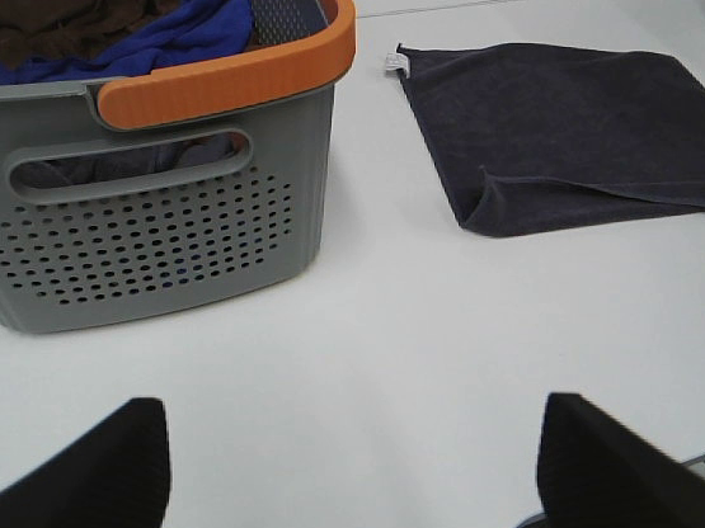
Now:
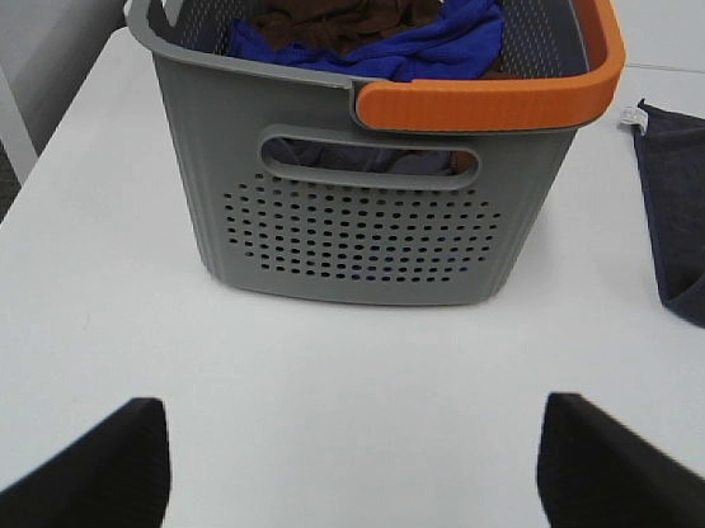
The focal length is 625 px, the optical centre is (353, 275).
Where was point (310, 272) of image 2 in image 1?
[117, 293]
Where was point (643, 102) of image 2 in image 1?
[400, 46]
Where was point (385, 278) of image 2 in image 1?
[198, 277]
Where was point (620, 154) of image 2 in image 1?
[393, 99]
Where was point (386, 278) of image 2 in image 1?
[200, 277]
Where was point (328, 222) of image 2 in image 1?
[116, 237]
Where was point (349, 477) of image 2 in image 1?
[217, 484]
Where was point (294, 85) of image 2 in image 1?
[21, 103]
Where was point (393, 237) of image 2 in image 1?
[191, 234]
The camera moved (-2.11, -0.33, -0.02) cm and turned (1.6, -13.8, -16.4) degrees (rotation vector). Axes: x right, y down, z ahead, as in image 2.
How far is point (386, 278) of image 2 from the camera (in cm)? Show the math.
Match in image 1: (200, 277)
Lens distortion: small
With the camera's turn undone = (200, 277) rotated by (-1.6, 13.8, 16.4) degrees = (355, 273)
Parallax in x = 355 - 386 = -31 px
Pixels from centre = 355 - 353 = 2 px
Depth = (focal length * move right - pixels from centre * move ahead) / parallax = (625 * (-2.11) - 2 * (-0.02)) / (-31) = (-1318.75 - (-0.04)) / (-31) = -1318.71 / (-31) = 42.5 cm
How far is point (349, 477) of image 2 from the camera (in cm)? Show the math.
Match in image 1: (217, 484)
Lens distortion: small
With the camera's turn undone = (217, 484) rotated by (-1.6, 13.8, 16.4) degrees = (313, 471)
Parallax in x = 313 - 349 = -36 px
Pixels from centre = 313 - 353 = -40 px
Depth = (focal length * move right - pixels from centre * move ahead) / parallax = (625 * (-2.11) - (-40) * (-0.02)) / (-36) = (-1318.75 - 0.8) / (-36) = -1319.55 / (-36) = 36.7 cm
